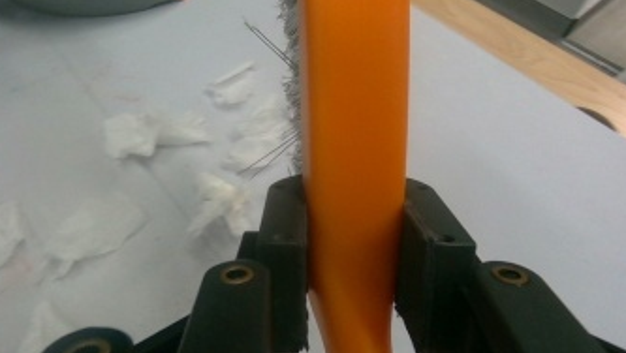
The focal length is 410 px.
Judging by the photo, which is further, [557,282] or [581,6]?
[581,6]

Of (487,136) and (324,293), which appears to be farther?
(487,136)

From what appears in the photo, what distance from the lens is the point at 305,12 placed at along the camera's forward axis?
83mm

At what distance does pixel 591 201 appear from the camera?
0.277m

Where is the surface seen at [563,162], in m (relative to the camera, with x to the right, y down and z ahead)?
(0.182, -0.010, 0.296)

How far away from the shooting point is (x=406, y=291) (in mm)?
87

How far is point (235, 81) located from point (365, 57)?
257 millimetres

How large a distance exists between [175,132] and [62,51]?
5.45 inches

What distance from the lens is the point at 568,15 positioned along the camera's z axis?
1405mm

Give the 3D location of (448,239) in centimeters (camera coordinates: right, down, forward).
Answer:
(2.6, 1.2, 7.7)

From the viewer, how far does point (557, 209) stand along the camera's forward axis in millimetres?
271

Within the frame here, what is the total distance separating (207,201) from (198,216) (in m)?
0.011

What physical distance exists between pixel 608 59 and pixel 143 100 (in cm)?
157.8

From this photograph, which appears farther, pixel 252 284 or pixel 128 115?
pixel 128 115

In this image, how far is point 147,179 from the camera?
0.265 meters

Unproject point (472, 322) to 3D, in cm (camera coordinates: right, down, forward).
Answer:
(2.9, 2.6, 7.3)

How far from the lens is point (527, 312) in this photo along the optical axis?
0.200 ft

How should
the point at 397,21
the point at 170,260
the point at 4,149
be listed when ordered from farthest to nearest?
the point at 4,149 → the point at 170,260 → the point at 397,21

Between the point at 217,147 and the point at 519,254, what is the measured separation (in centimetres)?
20.8

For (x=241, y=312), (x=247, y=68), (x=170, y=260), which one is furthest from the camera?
(x=247, y=68)

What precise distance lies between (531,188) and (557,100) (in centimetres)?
10.5

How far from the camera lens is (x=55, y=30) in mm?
350

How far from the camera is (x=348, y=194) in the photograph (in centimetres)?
8.8
